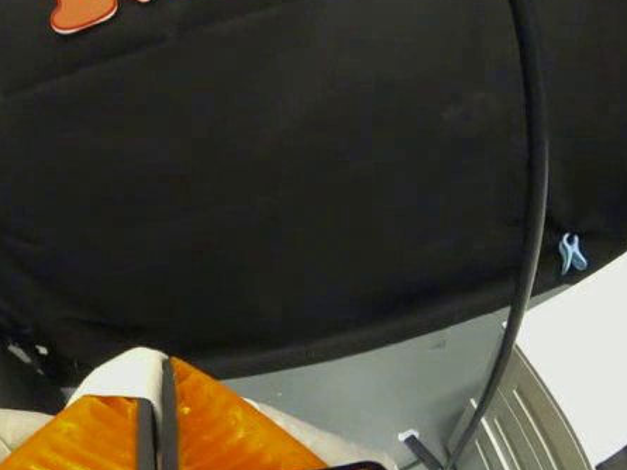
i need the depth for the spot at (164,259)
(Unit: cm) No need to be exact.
About 96 cm
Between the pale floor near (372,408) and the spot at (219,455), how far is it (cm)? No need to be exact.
About 117 cm
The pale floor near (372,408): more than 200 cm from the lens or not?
No
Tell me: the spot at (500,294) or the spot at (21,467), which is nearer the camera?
The spot at (21,467)
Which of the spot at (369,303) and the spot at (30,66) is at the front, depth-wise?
The spot at (30,66)
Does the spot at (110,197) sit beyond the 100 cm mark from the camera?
No
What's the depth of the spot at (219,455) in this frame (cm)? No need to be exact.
About 10 cm
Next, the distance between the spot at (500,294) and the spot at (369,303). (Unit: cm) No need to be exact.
About 47 cm
